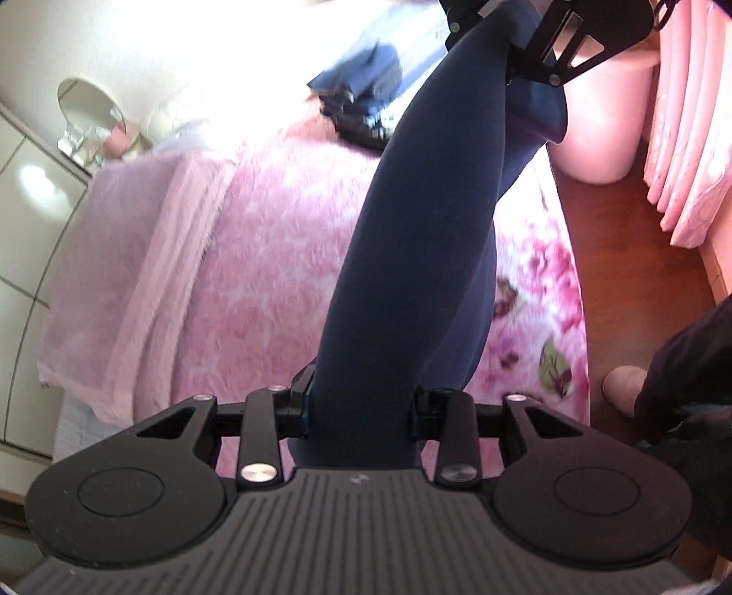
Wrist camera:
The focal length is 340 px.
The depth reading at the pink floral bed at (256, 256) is 30.7 inches.
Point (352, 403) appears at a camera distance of 4.2 inches.
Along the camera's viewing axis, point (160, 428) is 2.8 inches out.
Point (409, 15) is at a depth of 21.8 inches.
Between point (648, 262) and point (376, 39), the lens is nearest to point (376, 39).
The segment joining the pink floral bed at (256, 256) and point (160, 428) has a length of 29.3 inches.
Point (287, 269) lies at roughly 27.9 inches from the camera.
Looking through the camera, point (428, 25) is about 22.3 inches away.
